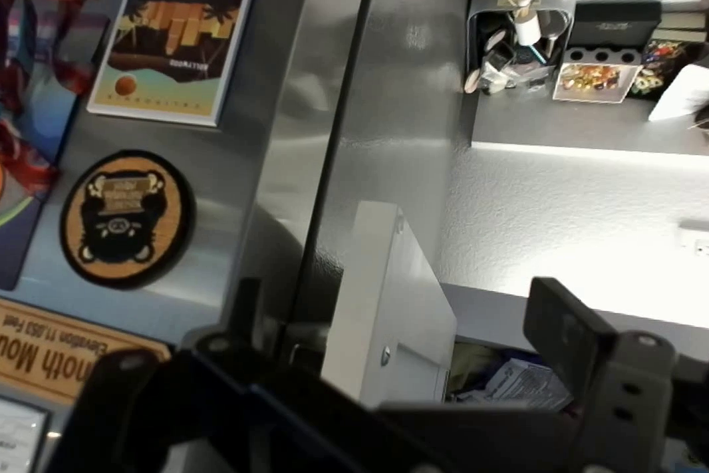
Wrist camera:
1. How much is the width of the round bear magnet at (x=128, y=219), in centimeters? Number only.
5.9
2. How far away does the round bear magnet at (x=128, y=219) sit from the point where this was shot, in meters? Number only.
0.204
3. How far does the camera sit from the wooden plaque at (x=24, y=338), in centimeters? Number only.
20.0
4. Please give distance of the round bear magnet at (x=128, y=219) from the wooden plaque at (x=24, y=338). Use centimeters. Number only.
6.4
